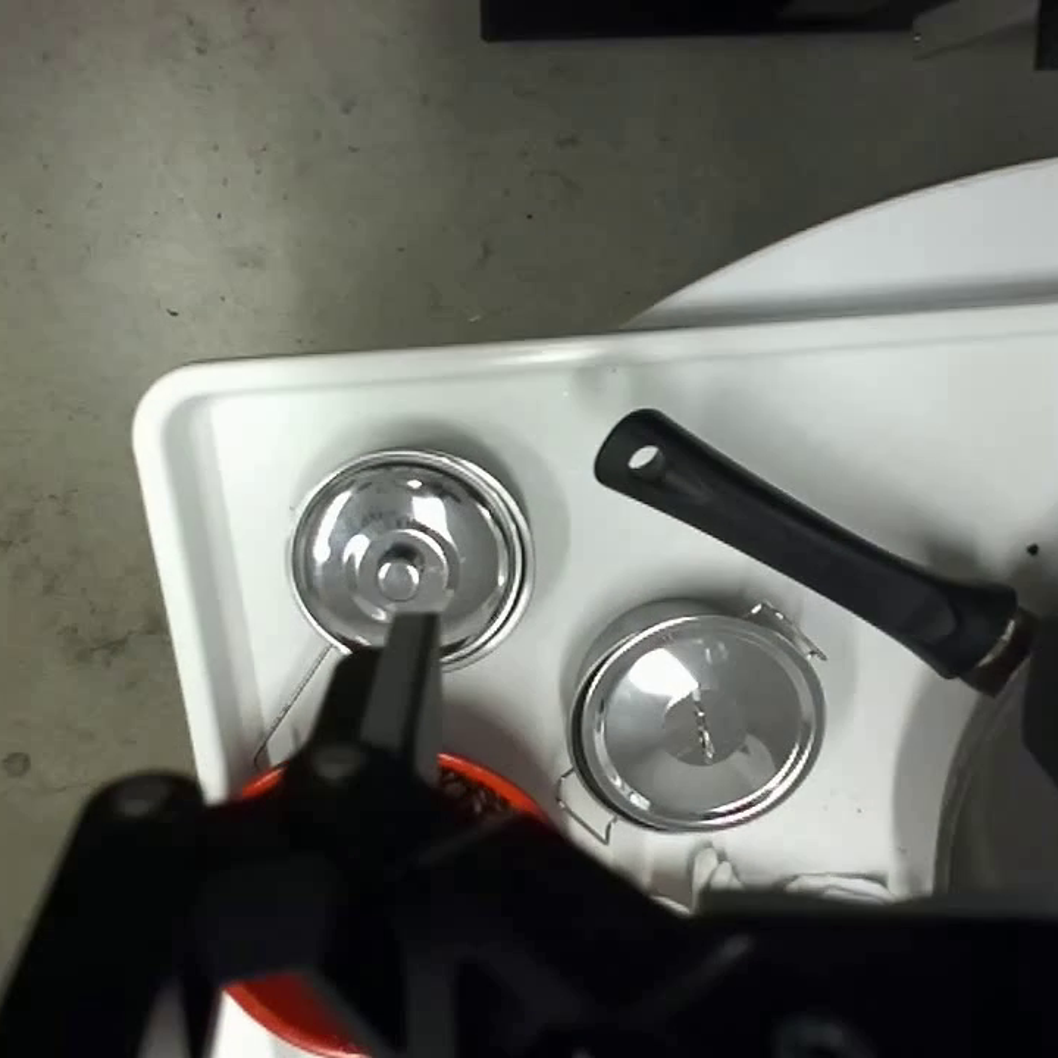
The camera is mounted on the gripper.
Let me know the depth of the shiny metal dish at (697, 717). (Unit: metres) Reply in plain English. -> Measured from the camera, the shiny metal dish at (697, 717) is 0.442m away.
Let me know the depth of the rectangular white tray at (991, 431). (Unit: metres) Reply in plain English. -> Measured from the camera, the rectangular white tray at (991, 431) is 0.442m away.
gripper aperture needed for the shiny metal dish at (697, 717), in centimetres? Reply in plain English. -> The shiny metal dish at (697, 717) is roughly 10.2cm across.
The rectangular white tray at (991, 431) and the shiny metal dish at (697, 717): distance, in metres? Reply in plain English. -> The actual distance between the rectangular white tray at (991, 431) and the shiny metal dish at (697, 717) is close to 0.168m.
